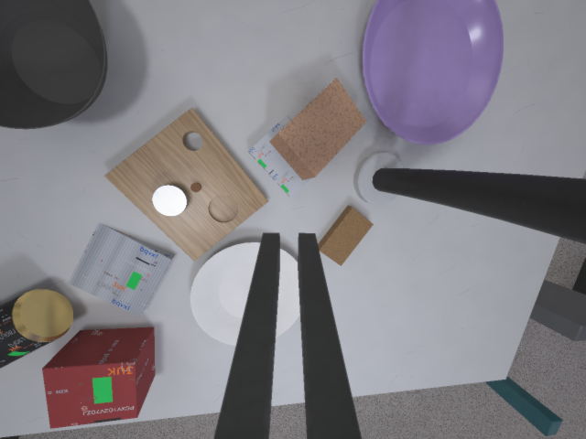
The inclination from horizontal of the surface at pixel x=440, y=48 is 0°.
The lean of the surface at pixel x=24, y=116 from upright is 29°.
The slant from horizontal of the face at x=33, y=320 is 90°.
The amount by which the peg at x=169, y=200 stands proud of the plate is 17 mm.
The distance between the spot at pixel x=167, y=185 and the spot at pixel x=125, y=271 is 151 mm.
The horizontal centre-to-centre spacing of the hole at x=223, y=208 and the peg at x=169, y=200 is 70 mm.
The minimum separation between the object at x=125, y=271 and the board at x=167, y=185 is 21 mm.
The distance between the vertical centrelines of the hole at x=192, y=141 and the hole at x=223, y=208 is 103 mm.
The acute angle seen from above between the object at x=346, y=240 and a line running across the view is 52°.
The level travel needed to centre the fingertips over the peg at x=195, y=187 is 84 mm.
